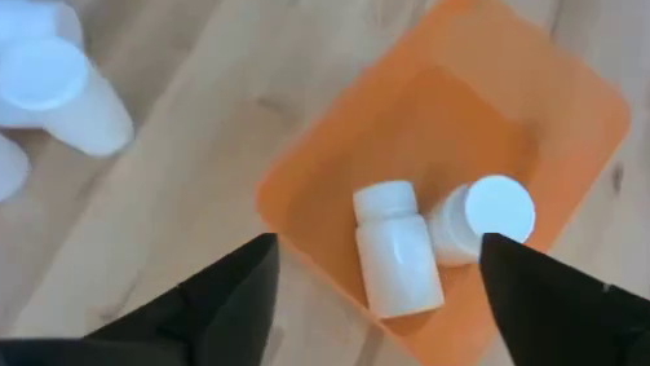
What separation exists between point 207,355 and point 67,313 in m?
0.215

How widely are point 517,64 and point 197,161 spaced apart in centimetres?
24.1

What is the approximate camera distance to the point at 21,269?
0.242 metres

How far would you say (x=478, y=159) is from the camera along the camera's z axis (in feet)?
0.930

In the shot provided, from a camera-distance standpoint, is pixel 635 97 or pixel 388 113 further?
pixel 635 97

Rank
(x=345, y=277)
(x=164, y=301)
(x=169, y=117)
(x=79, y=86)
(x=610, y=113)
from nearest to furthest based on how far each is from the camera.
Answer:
(x=164, y=301), (x=79, y=86), (x=345, y=277), (x=169, y=117), (x=610, y=113)

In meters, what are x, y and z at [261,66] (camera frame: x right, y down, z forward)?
(-0.043, -0.079, 0.291)

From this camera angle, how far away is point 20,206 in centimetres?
25.2

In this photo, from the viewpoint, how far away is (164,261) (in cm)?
24.9

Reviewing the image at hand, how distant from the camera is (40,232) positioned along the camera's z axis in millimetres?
248

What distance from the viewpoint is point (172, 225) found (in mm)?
255

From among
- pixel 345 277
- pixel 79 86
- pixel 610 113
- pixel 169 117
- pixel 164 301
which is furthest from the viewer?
pixel 610 113

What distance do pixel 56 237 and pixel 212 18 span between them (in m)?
0.172

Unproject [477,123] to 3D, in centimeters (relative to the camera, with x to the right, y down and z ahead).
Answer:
(10.8, -4.2, 29.1)

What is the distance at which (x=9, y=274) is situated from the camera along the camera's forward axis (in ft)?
0.789

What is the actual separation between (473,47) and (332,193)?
0.518ft

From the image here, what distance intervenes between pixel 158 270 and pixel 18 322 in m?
0.075

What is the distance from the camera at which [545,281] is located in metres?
0.076

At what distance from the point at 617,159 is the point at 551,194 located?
6.3 cm

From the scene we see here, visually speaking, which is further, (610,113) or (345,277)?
(610,113)

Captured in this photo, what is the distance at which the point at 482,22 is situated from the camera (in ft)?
1.046

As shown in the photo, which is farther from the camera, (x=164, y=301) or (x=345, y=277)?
(x=345, y=277)

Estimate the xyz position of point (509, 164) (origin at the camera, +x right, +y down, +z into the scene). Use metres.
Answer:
(0.128, -0.013, 0.284)
